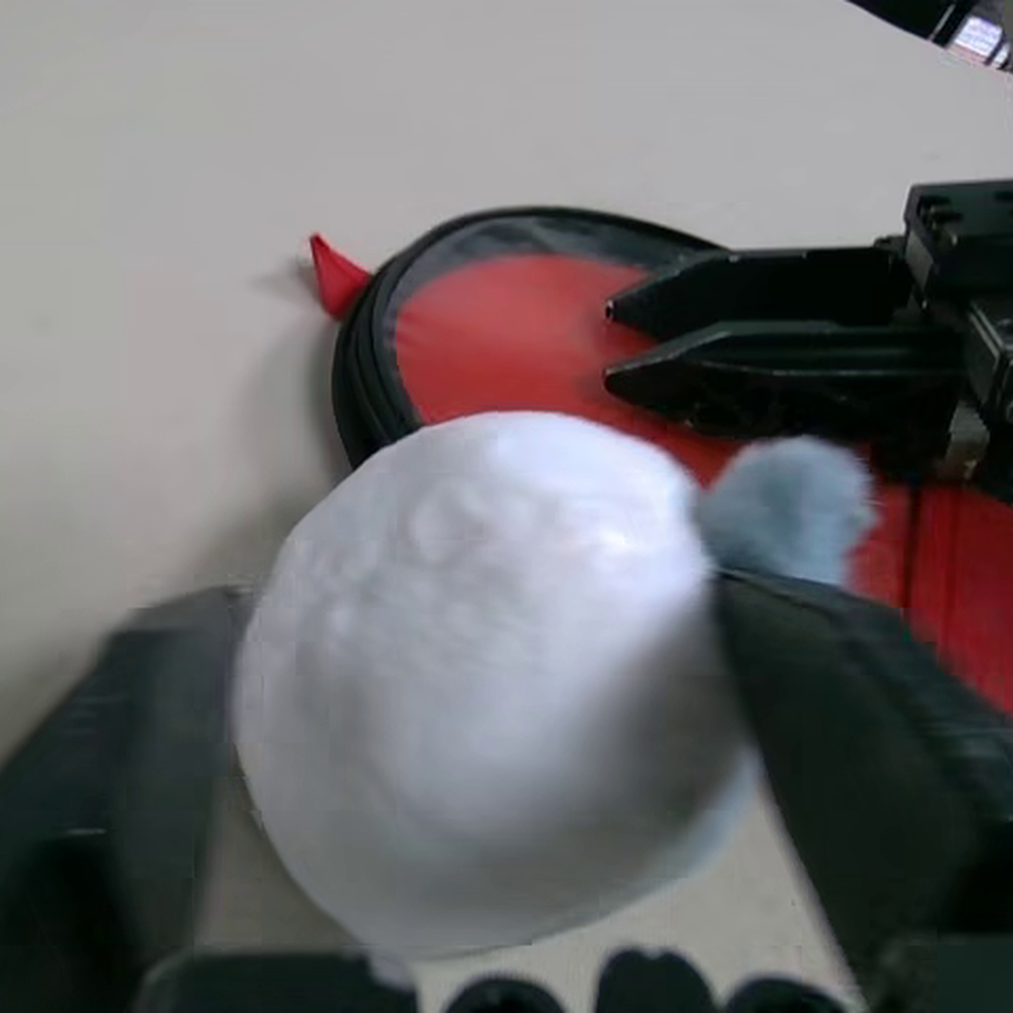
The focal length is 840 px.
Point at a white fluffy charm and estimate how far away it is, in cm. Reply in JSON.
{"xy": [492, 739], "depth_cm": 8.8}
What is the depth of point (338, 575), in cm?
10.4
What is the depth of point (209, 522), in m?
0.164
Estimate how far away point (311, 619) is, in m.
0.102
